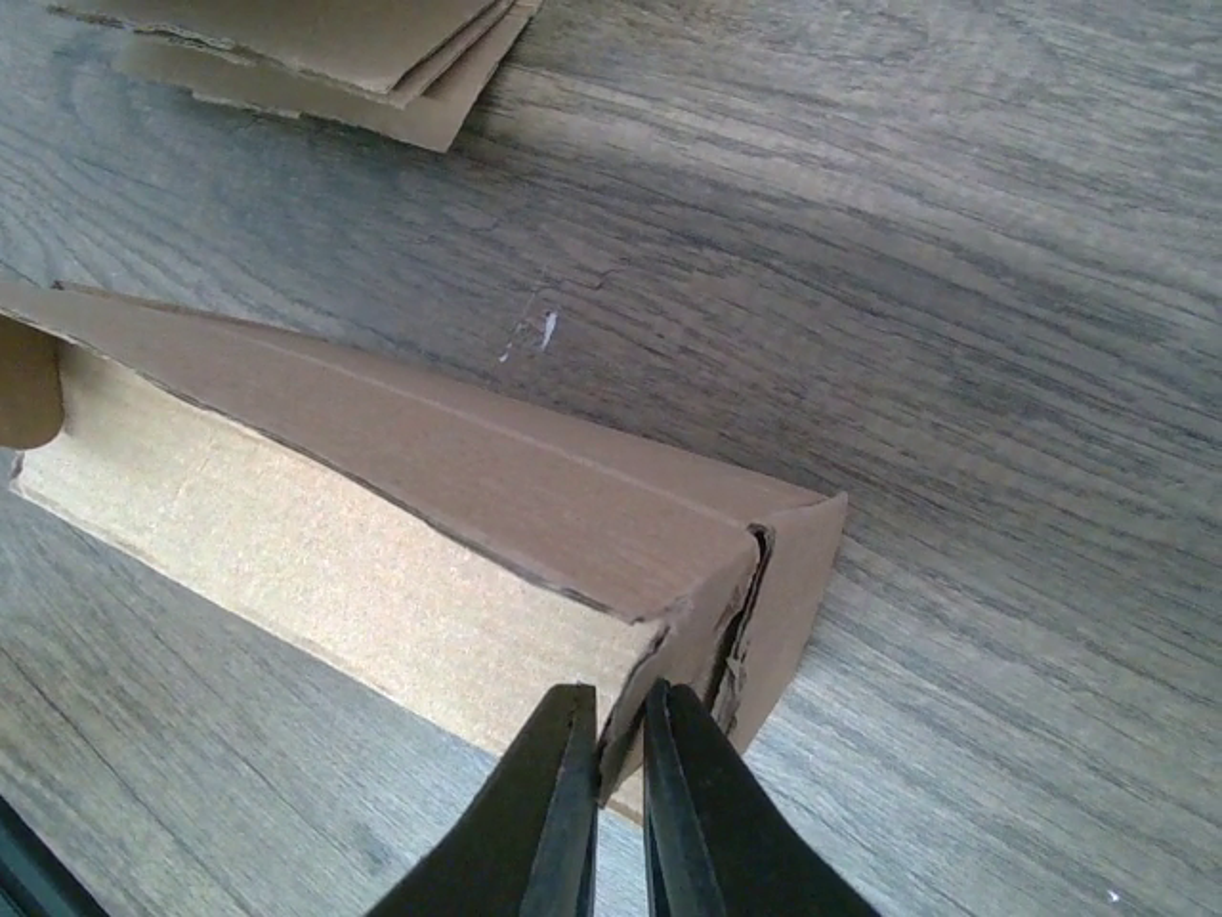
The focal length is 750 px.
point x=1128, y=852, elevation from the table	0 cm.
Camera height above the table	21 cm.
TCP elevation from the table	11 cm.
